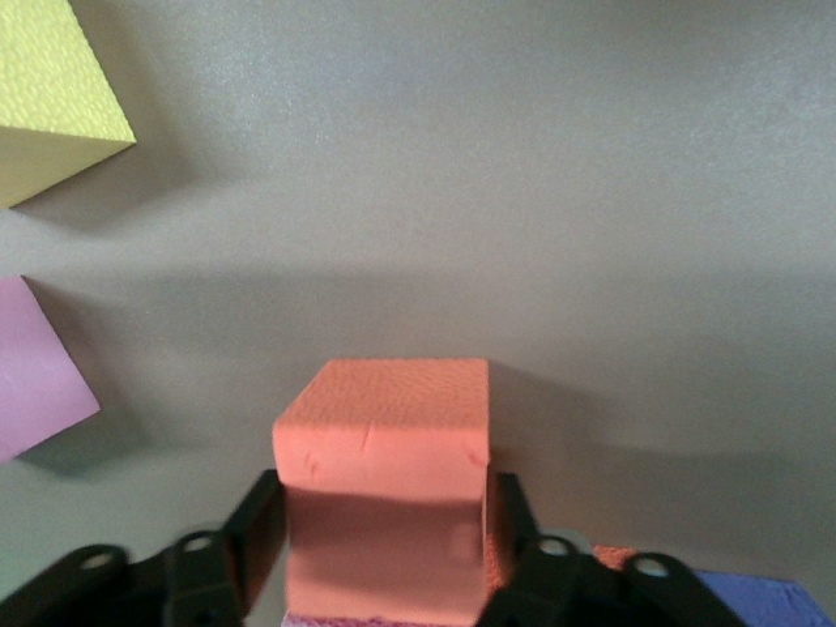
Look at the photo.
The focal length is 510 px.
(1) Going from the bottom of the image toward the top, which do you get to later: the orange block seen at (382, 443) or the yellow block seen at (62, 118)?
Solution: the yellow block
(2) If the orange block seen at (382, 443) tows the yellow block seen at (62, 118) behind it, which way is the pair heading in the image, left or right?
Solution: right
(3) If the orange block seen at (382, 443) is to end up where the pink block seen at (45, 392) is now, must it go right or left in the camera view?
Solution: left
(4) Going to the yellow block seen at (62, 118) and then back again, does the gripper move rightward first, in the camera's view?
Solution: no
